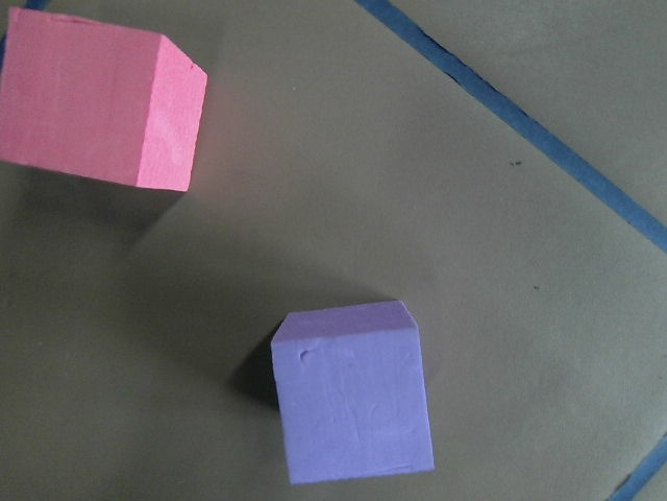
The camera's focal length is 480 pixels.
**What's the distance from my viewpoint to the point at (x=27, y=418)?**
Approximately 10.3 inches.

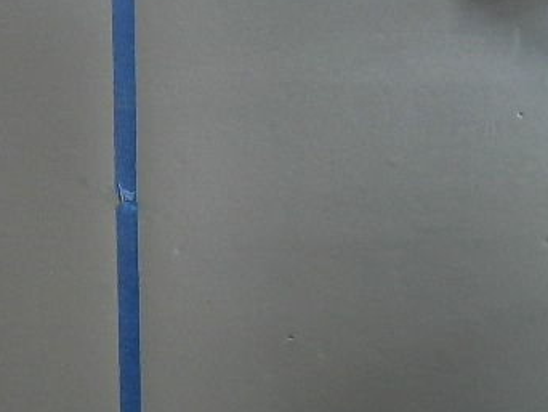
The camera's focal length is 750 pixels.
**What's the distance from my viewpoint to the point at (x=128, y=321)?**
Approximately 13.5 inches.

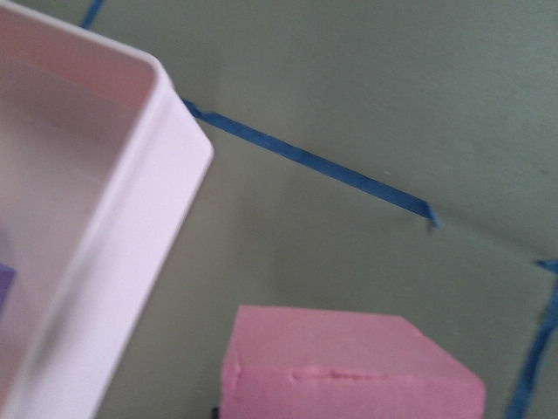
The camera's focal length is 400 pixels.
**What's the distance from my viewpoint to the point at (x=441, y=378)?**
Approximately 5.1 inches.

